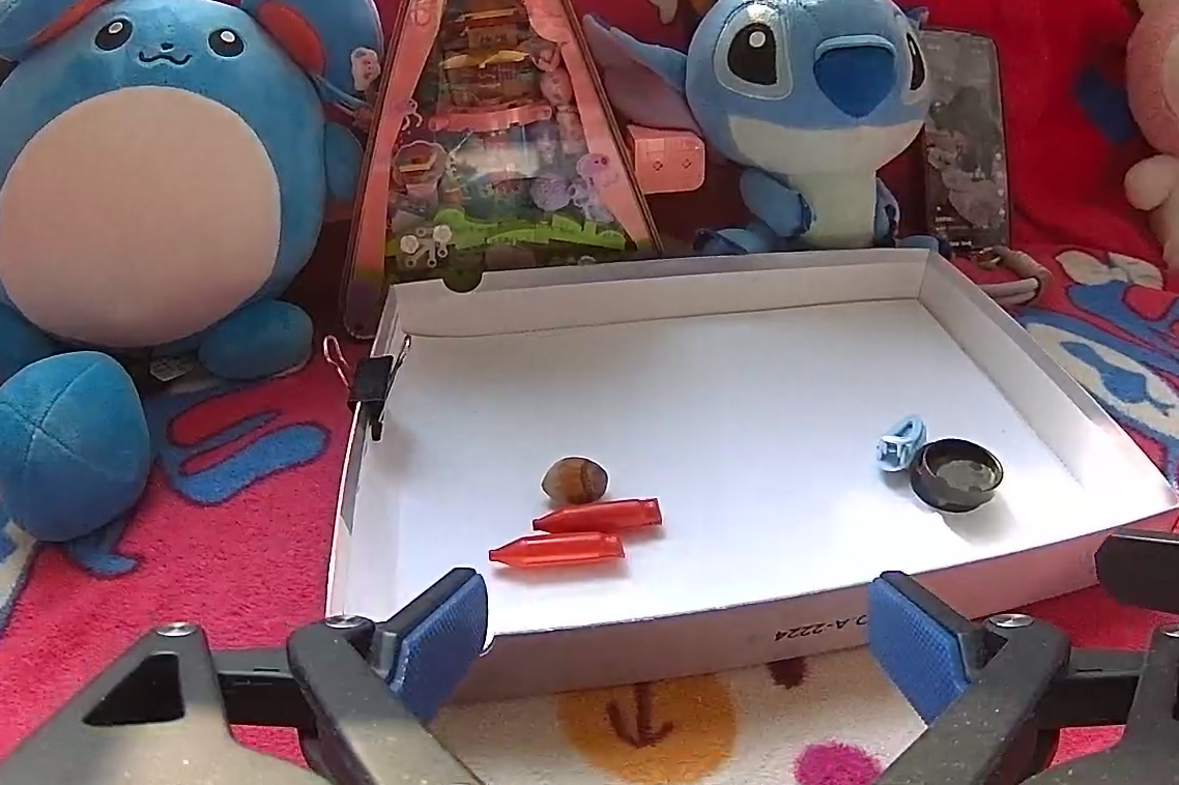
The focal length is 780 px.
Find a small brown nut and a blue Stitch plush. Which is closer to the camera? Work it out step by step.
Small brown nut: at (574, 476), depth ≈ 27.8 cm
Blue Stitch plush: at (815, 92), depth ≈ 37.3 cm
Depths: 27.8 < 37.3
Answer: small brown nut
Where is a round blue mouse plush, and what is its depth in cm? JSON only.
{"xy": [137, 154], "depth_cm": 26.5}
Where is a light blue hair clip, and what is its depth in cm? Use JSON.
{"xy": [899, 440], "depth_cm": 30.5}
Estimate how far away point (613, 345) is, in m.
0.382
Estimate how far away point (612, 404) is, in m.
0.342
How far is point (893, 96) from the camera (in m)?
0.385
